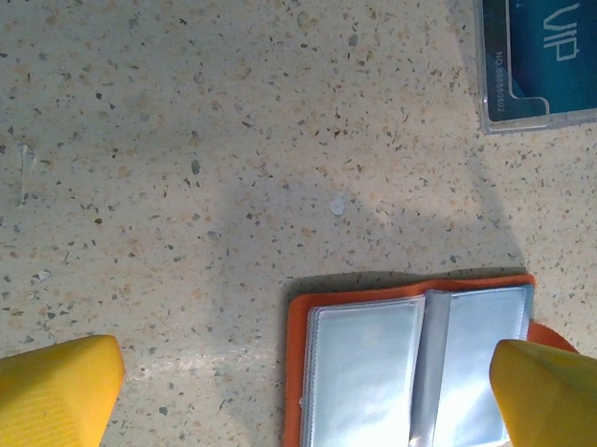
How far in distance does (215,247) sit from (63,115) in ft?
0.238

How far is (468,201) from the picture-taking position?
191 mm

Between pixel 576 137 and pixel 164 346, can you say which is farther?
pixel 576 137

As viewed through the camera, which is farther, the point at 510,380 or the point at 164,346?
the point at 164,346

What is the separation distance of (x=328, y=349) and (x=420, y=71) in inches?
5.24

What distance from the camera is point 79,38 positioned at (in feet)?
0.420

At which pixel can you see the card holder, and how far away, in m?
(410,366), 0.181 m

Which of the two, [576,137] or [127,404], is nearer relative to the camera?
[127,404]

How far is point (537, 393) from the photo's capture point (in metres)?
0.078

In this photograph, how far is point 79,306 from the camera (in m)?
0.143

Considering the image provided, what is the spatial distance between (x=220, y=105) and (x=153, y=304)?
8.5 cm

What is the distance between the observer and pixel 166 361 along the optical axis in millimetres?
157

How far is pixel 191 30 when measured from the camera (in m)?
0.138

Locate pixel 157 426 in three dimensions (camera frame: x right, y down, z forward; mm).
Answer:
(-61, 88, 161)

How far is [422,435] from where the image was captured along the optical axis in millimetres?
193

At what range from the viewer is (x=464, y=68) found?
17.7cm

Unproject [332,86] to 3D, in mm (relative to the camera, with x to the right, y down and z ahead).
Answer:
(14, -58, 159)

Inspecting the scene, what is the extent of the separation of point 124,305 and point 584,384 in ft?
0.479
